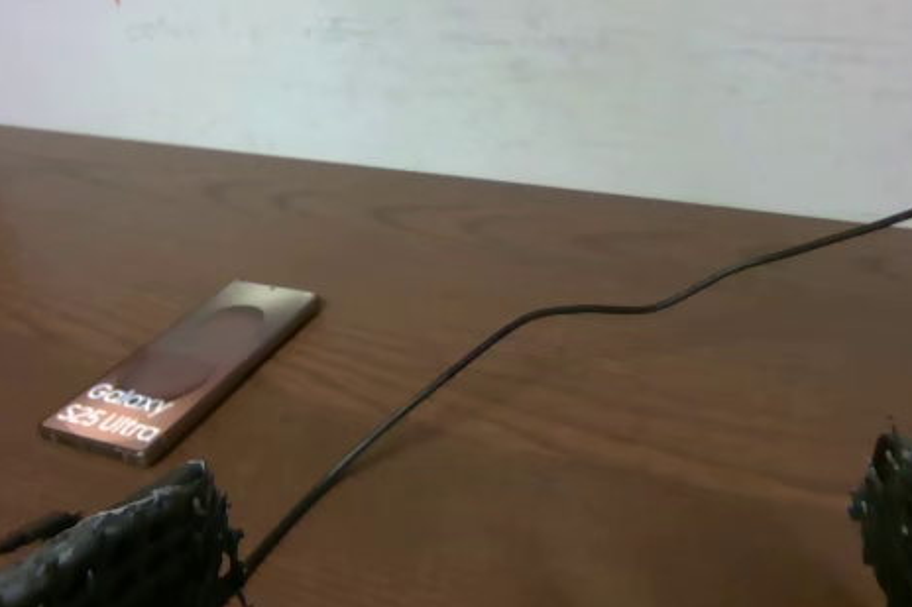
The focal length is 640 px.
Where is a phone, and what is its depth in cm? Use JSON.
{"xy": [130, 417], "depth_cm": 34.1}
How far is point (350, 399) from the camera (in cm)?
36.4
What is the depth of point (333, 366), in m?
0.39
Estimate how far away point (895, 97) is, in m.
0.52
